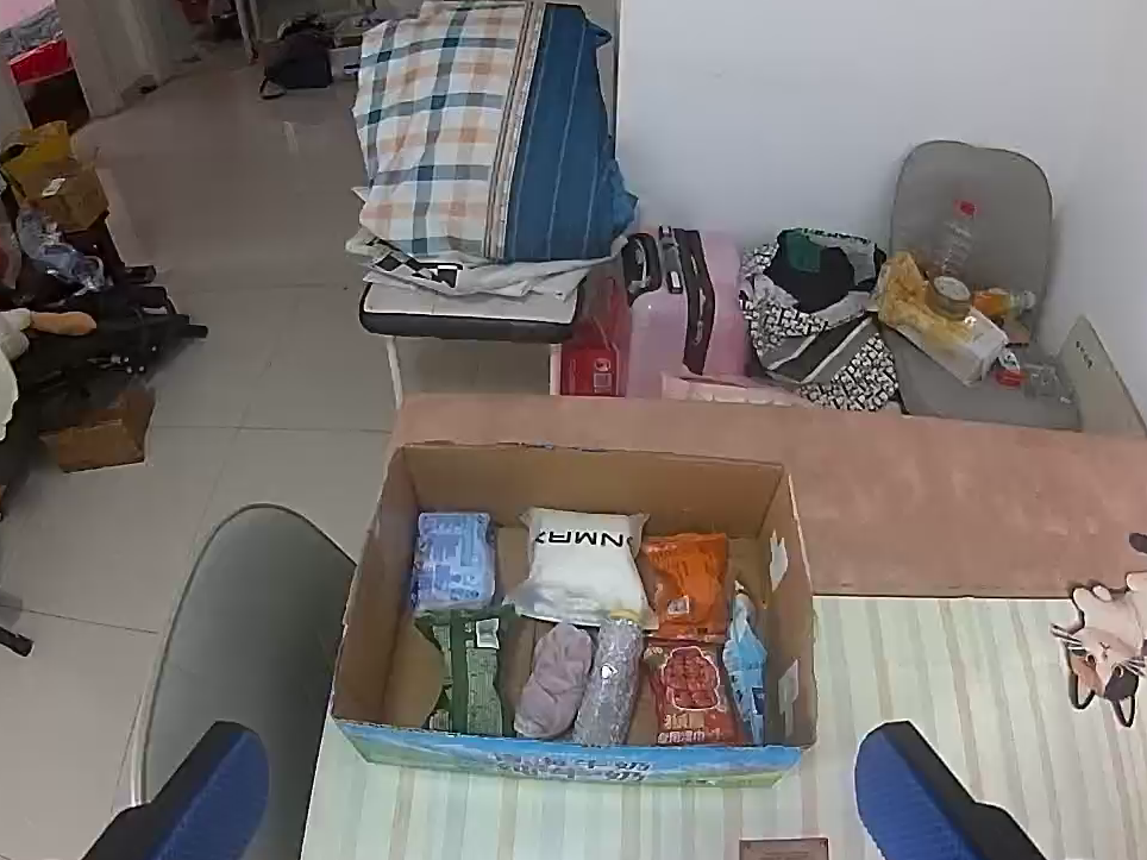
required jaw opening for the orange bag @ column 685, row 581 (centimetres) ... 6.7
the pink suitcase or the red pack @ column 691, row 690 farther away ... pink suitcase
depth reading for the green pack @ column 474, row 672 (centimetres) ... 54.9
the cardboard box distance to camera (centimetres) ... 54.2
depth at the blue pack @ column 453, row 545 (centimetres) ... 63.5
further back: the white bag @ column 581, row 547 or the grey chair ... white bag
